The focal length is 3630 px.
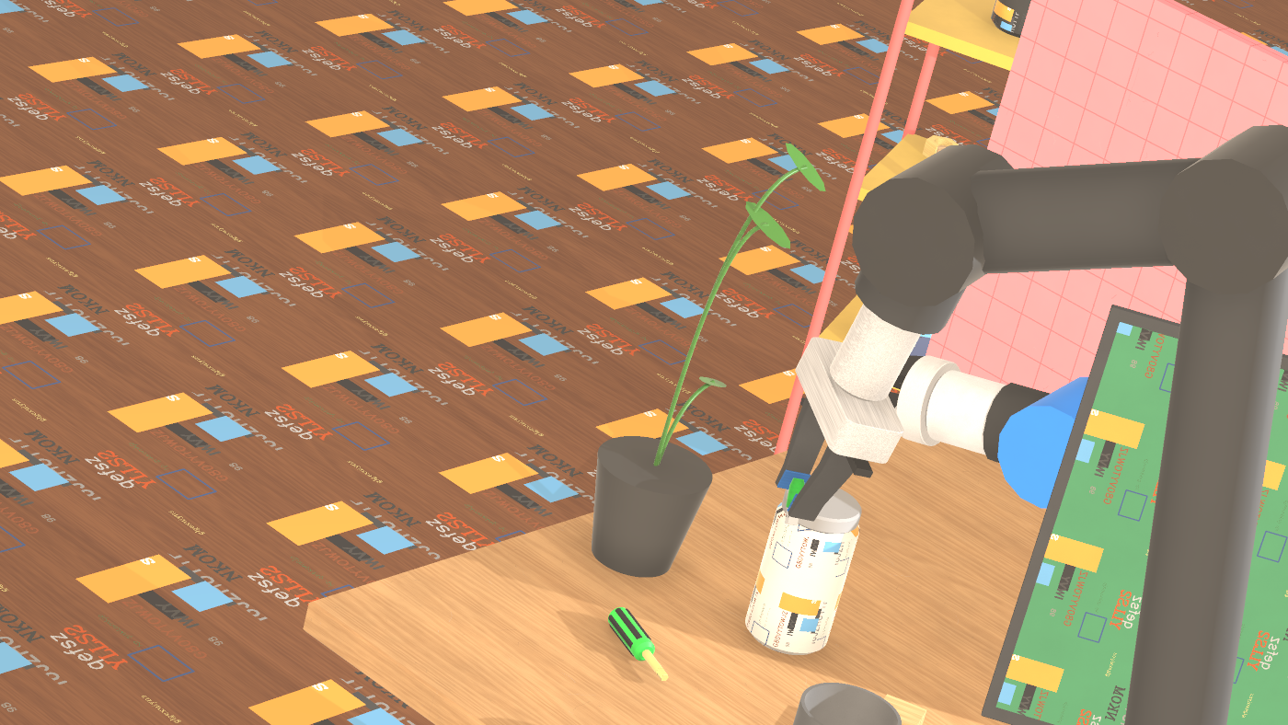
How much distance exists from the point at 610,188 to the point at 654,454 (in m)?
2.706

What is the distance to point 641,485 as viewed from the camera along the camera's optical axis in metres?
3.158

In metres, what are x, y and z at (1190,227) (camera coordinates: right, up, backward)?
(0.360, 0.089, -2.393)

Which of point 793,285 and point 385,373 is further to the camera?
point 793,285

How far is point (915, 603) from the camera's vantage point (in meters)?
3.285

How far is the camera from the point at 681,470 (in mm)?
3201

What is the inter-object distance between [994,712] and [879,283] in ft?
1.569

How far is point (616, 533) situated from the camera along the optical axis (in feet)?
10.455

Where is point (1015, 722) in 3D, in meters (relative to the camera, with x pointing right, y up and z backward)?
(0.291, -0.282, -2.844)

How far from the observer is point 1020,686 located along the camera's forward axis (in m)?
2.830

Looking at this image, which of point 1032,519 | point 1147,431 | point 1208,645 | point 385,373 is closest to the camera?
point 1208,645

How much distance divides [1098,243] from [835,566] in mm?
723

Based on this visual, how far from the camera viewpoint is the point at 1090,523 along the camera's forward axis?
2765mm

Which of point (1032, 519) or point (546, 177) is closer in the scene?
point (1032, 519)

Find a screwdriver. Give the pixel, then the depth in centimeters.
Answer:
[635, 638], 307.2 centimeters

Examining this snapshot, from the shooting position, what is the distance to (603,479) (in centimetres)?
317.8

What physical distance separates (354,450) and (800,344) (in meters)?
0.912

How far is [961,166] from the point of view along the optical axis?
2516mm
